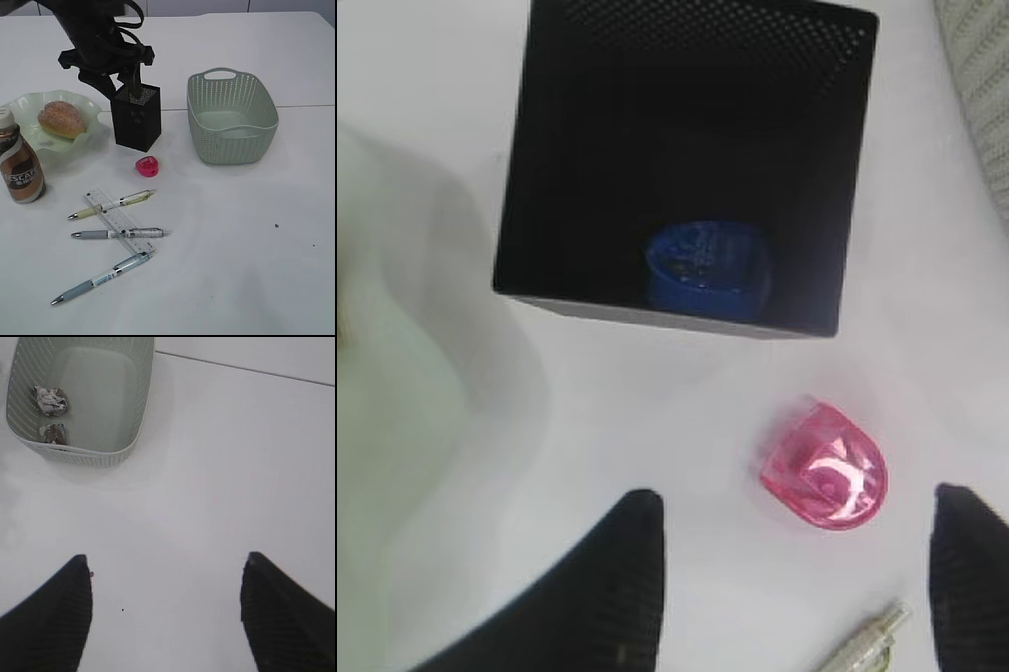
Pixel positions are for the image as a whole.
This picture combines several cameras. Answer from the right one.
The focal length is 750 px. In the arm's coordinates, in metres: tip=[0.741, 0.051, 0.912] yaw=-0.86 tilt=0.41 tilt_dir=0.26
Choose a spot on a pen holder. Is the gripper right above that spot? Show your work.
Pen holder: pixel (687, 162)
Going straight down, the gripper lands at: (715, 434)
Offset right in the image ≈ -0.011 m
Offset up in the image ≈ 0.093 m
Image right, in the arm's axes = (cos(yaw), sin(yaw)) = (cos(-0.86), sin(-0.86)) = (0.652, -0.758)
Image up, in the arm's axes = (-sin(yaw), cos(yaw)) = (0.758, 0.652)
Move = offset right × image right + offset up × image up = -0.011 × (0.652, -0.758) + 0.093 × (0.758, 0.652) = (0.063, 0.069) m
Goal = tip + move = (0.741, 0.051) + (0.063, 0.069) = (0.804, 0.120) m
Distance to move = √(0.063² + 0.069²) = 0.093 m
Lined up (within 0.02 m)? 0.093 ≥ 0.02, so no
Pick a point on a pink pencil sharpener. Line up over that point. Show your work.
Pink pencil sharpener: pixel (824, 465)
Going straight down, the gripper lands at: (715, 434)
Offset right in the image ≈ 0.035 m
Offset up in the image ≈ -0.009 m
Image right, in the arm's axes = (cos(yaw), sin(yaw)) = (cos(-0.86), sin(-0.86)) = (0.652, -0.758)
Image up, in the arm's axes = (-sin(yaw), cos(yaw)) = (0.758, 0.652)
Move = offset right × image right + offset up × image up = 0.035 × (0.652, -0.758) + (-0.009) × (0.758, 0.652) = (0.016, -0.032) m
Goal = tip + move = (0.741, 0.051) + (0.016, -0.032) = (0.757, 0.019) m
Distance to move = √(0.016² + (-0.032)²) = 0.036 m
Lined up before moving (within 0.02 m)? 0.036 ≥ 0.02, so no
